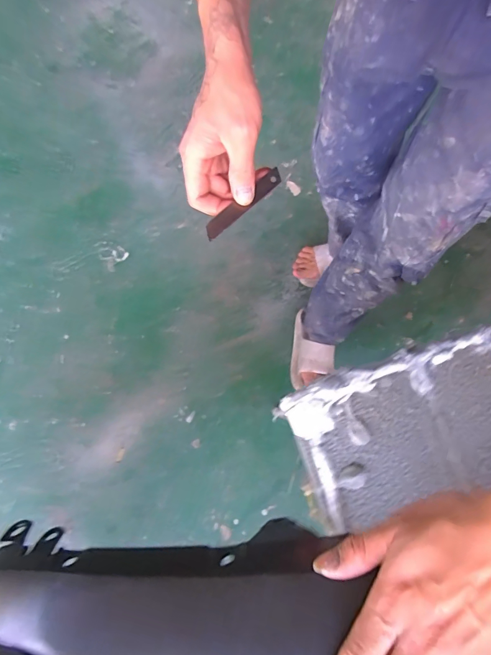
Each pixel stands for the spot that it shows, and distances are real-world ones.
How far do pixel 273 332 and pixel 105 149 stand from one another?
85.6 centimetres

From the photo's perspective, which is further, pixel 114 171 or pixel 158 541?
pixel 114 171

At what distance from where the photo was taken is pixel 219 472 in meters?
0.995

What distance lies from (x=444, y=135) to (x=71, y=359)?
1058 millimetres

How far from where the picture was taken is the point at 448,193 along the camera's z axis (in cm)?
46.2

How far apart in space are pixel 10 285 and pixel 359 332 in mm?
1083

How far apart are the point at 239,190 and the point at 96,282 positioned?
94.6 cm

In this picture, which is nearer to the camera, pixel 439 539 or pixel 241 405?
pixel 439 539

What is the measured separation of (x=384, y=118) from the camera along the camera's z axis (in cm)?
55.7

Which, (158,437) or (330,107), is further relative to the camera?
(158,437)

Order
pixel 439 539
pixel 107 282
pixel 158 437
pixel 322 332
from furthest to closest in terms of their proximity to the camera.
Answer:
pixel 107 282, pixel 158 437, pixel 322 332, pixel 439 539

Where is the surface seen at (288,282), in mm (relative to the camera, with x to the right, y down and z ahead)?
(132, -137, 1109)

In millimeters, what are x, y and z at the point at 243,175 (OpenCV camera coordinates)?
(-2, -138, 329)

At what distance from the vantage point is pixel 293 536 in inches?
11.91

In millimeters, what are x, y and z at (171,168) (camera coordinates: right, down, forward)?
(-257, -557, 1274)

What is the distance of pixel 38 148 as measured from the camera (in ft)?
4.168

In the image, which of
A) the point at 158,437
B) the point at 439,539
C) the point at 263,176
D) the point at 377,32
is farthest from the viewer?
the point at 158,437

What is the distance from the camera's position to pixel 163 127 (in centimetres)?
130.0

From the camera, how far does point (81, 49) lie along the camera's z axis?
1.355 m

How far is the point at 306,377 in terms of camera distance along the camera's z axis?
0.916 metres

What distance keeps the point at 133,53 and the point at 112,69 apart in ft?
0.325

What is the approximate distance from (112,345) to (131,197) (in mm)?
494

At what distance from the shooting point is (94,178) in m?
1.239
